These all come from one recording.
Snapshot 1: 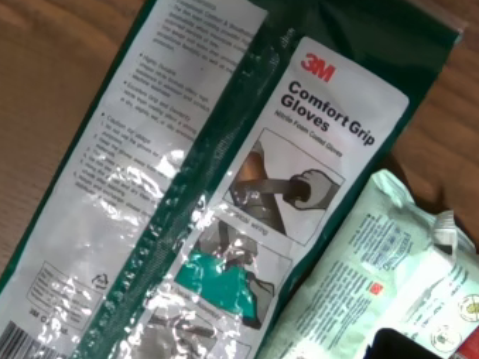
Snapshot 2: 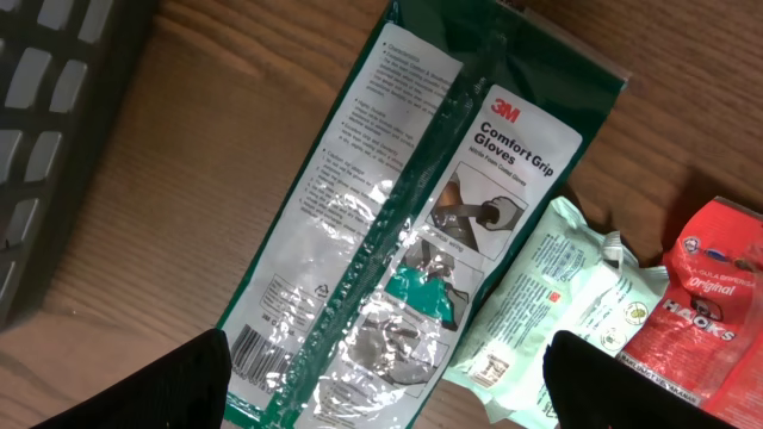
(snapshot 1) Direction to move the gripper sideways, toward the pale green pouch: right.
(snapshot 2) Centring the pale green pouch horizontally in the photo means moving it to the left.
